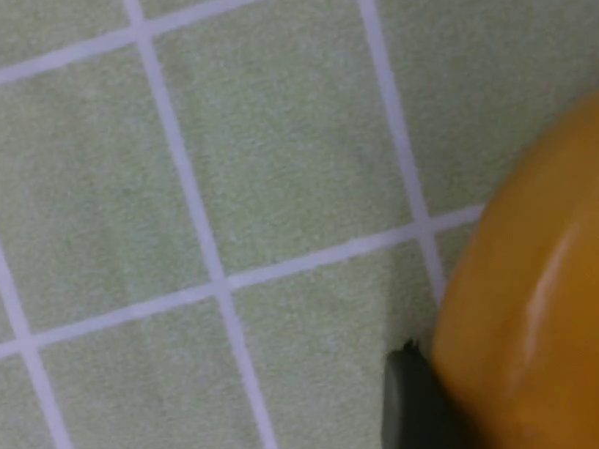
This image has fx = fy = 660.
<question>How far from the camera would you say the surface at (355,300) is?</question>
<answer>12.7 cm</answer>
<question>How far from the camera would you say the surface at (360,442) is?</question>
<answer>13.0 cm</answer>
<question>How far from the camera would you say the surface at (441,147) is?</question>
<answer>12.4 cm</answer>
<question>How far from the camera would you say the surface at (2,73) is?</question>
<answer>12.1 cm</answer>
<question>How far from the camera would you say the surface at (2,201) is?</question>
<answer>12.3 cm</answer>
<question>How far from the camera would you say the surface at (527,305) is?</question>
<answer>9.0 cm</answer>
